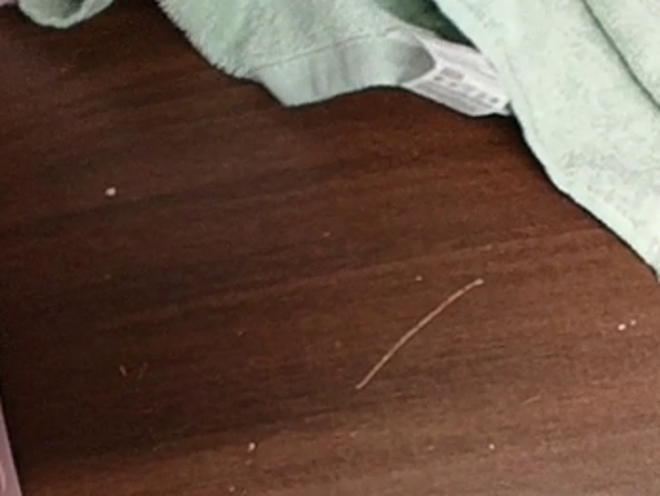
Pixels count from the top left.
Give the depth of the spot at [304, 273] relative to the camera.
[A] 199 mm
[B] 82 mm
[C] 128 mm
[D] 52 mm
A
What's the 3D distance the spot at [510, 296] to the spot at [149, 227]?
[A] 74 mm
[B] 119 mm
B
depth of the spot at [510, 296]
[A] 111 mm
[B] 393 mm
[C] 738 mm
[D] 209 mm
D
